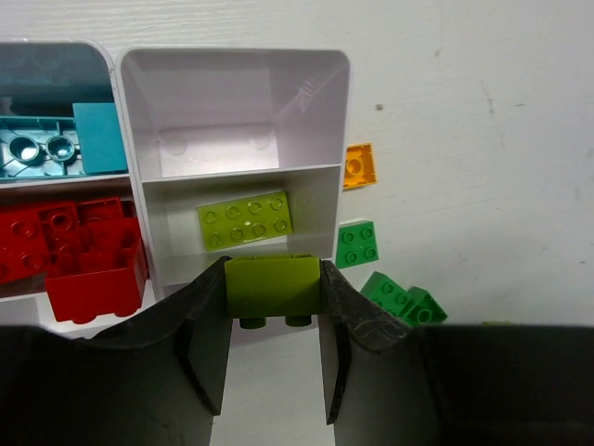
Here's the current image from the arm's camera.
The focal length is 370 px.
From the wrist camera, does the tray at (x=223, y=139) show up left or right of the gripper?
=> Confirmed: left.
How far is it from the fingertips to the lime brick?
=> It measures 0.7 in.
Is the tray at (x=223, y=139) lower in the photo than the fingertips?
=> No.
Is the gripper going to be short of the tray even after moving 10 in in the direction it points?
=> no
